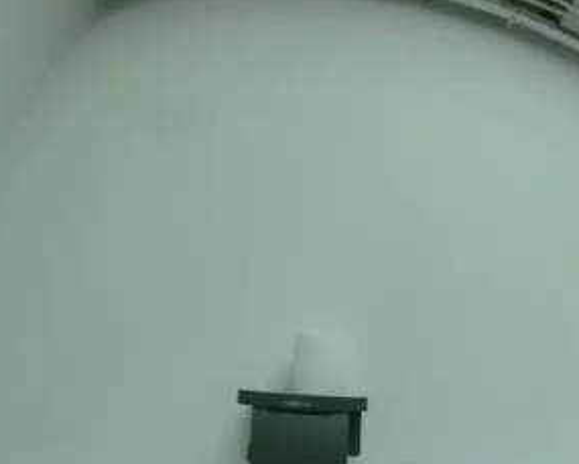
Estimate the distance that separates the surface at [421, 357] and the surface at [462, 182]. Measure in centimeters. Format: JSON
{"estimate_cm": 42.0}
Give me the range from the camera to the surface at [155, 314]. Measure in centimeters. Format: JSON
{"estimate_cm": 55.4}
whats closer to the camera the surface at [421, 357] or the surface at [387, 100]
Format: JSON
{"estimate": "surface at [421, 357]"}
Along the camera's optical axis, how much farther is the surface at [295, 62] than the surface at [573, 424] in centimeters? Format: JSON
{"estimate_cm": 53.7}
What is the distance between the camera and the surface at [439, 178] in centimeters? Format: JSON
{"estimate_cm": 65.1}
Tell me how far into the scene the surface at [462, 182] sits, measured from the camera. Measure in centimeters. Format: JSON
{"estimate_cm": 64.3}
